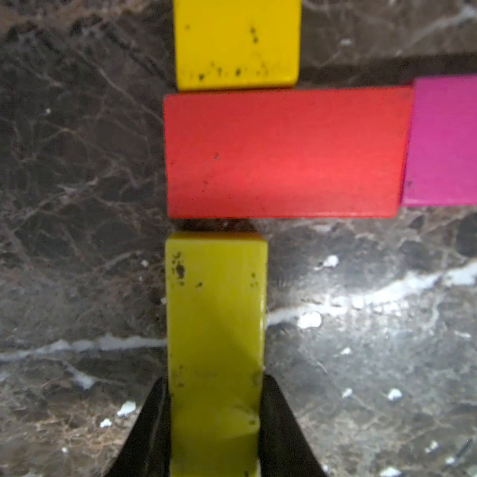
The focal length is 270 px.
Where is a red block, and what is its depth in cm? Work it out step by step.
Position in the image: (270, 153)
Opposite edges: (166, 158), (405, 151)
Size in the image = sqrt((405 - 166)^2 + (158 - 151)^2) = 239 px
Actual size ≈ 5.9 cm
Depth = focal length * actual size / size in the image = 270 * 5.9 / 239 = 6.7 cm
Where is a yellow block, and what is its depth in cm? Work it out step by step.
Position in the image: (238, 39)
Opposite edges: (175, 45), (299, 45)
Size in the image = 299 - 175 = 124 px
Actual size ≈ 3.0 cm
Depth = focal length * actual size / size in the image = 270 * 3.0 / 124 = 6.5 cm
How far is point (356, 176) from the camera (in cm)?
6.9
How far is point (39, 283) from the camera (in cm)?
9.7
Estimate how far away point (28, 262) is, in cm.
9.6
